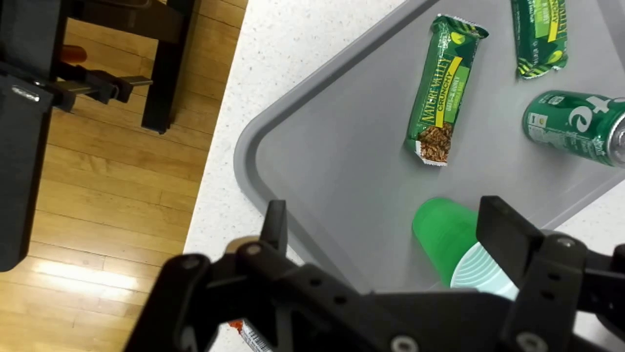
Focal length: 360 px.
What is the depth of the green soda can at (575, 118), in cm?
33.0
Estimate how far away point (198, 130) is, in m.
1.191
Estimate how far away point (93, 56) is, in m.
1.091
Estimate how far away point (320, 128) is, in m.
0.355
